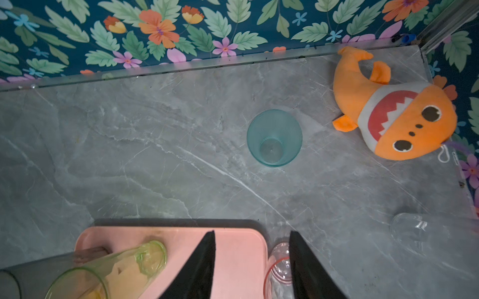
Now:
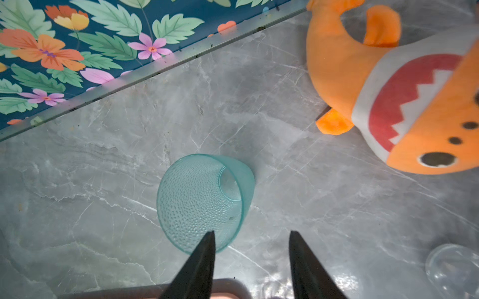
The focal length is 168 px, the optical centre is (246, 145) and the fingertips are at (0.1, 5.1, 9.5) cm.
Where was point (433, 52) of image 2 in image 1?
[405, 89]
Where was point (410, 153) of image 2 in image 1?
[389, 140]
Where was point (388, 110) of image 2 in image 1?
[380, 115]
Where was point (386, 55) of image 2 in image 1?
[381, 87]
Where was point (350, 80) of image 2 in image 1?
[360, 96]
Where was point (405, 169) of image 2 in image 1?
[385, 155]
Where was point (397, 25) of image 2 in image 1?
[389, 74]
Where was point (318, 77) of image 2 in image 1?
[339, 93]
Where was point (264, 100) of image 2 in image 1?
[300, 101]
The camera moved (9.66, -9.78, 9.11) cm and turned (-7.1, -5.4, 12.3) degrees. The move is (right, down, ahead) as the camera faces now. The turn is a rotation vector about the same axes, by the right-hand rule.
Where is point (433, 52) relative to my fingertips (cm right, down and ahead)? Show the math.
Match in image 1: (405, 89)
Lens distortion: small
Corrected for the turn = (405, 89) rotated by (7.1, 5.4, -12.3) degrees = (429, 16)
Parallax in y = 16 - 52 = -36 px
Pixels from centre = 16 - 145 = -129 px
Depth = (focal length × move down - pixels from centre × move ahead) / parallax = (168 × (-9.78) - (-129) × 9.11) / (-36) = (-1643.04 - (-1175.19)) / (-36) = -467.85 / (-36) = 13.0 cm
Right of the camera ≈ 14.5 cm
Down from the camera ≈ -6.8 cm
Offset = (right, down, depth) - fingertips = (14.5, -6.8, 13.0) - (0.1, 5.1, 9.5) = (14.4, -11.9, 3.5) cm
Would closing now pinch that exact spot? no
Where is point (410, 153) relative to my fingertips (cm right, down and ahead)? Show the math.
Match in image 1: (389, 140)
Lens distortion: small
Corrected for the turn = (389, 140) rotated by (7.1, 5.4, -12.3) degrees = (415, 82)
Parallax in y = 82 - 153 = -71 px
Pixels from centre = 82 - 145 = -63 px
Depth = (focal length × move down - pixels from centre × move ahead) / parallax = (168 × (-9.78) - (-63) × 9.11) / (-71) = (-1643.04 - (-573.93)) / (-71) = -1069.11 / (-71) = 15.1 cm
Right of the camera = (x - centre x) × depth / focal length = (410 - 246) × 15.1 / 168 = 14.7 cm
Down from the camera = (y - centre y) × depth / focal length = (153 - 145) × 15.1 / 168 = 0.7 cm
Offset = (right, down, depth) - fingertips = (14.7, 0.7, 15.1) - (0.1, 5.1, 9.5) = (14.6, -4.4, 5.6) cm
Would closing now pinch that exact spot? no
